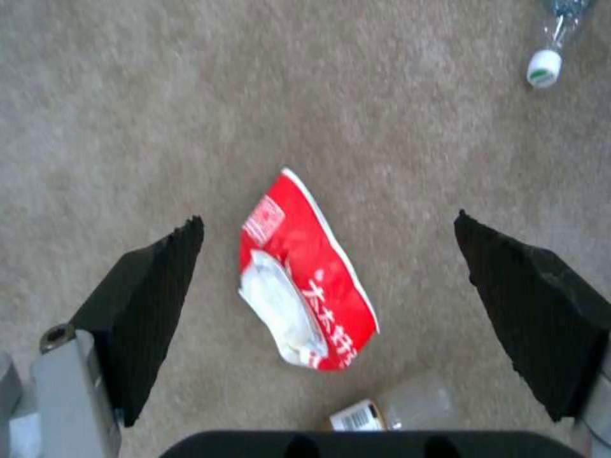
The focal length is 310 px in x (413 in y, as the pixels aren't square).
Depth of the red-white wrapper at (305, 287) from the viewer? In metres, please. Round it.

0.31

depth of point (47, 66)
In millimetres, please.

295

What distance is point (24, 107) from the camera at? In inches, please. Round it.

11

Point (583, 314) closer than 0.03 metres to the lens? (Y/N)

N

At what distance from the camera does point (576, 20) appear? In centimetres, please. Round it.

42

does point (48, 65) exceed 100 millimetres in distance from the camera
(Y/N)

Y

